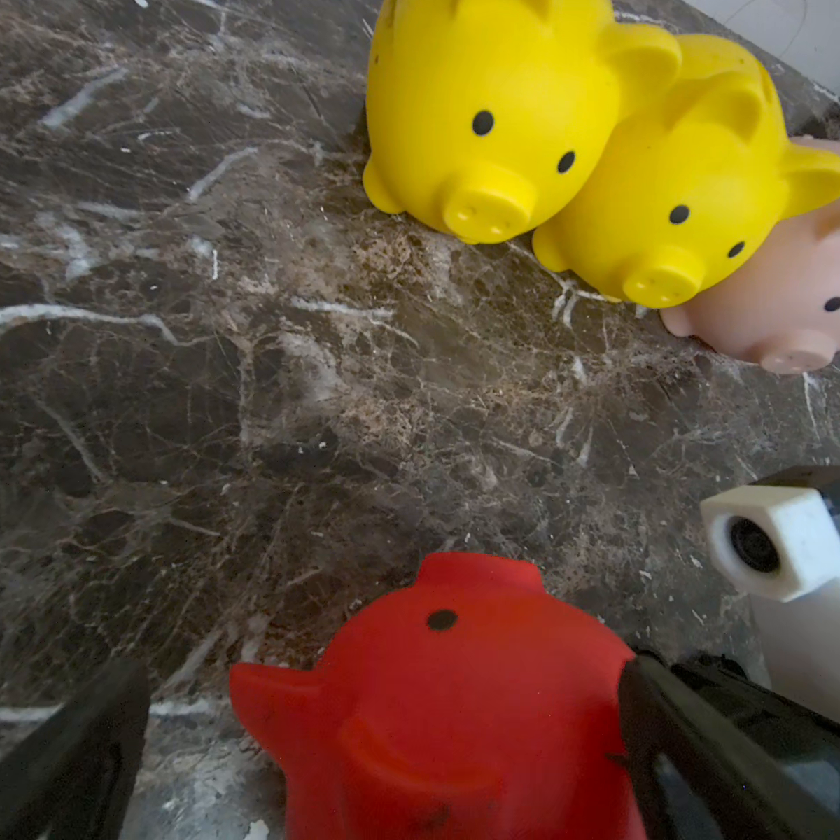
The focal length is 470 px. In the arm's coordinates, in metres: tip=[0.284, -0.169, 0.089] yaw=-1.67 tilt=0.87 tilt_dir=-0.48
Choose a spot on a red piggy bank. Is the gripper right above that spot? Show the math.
Red piggy bank: at (449, 724)
Spot straight below the gripper: (286, 643)
Gap right in the image ≈ 0.009 m
Gap up in the image ≈ -0.005 m
Image right, in the arm's axes = (cos(yaw), sin(yaw)) = (cos(-1.67), sin(-1.67)) = (-0.099, -0.995)
Image up, in the arm's axes = (-sin(yaw), cos(yaw)) = (0.995, -0.099)
Move = gap right · image right + gap up · image up = 0.009 · (-0.099, -0.995) + (-0.005) · (0.995, -0.099) = (-0.006, -0.008) m
Goal = tip + move = (0.284, -0.169) + (-0.006, -0.008) = (0.278, -0.177) m
Length of the move = √((-0.006)² + (-0.008)²) = 0.010 m
Lined up (within 0.02 m)? 0.010 < 0.02, so yes
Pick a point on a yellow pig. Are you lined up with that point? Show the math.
Yellow pig: at (505, 85)
Spot straight below the gripper: (286, 643)
Gap right in the image ≈ 0.043 m
Gap up in the image ≈ 0.167 m
Image right, in the arm's axes = (cos(yaw), sin(yaw)) = (cos(-1.67), sin(-1.67)) = (-0.099, -0.995)
Image up, in the arm's axes = (-sin(yaw), cos(yaw)) = (0.995, -0.099)
Move = gap right · image right + gap up · image up = 0.043 · (-0.099, -0.995) + 0.167 · (0.995, -0.099) = (0.162, -0.059) m
Goal = tip + move = (0.284, -0.169) + (0.162, -0.059) = (0.446, -0.228) m
Length of the move = √(0.162² + (-0.059)²) = 0.172 m
Lined up (within 0.02 m)? 0.172 ≥ 0.02, so no
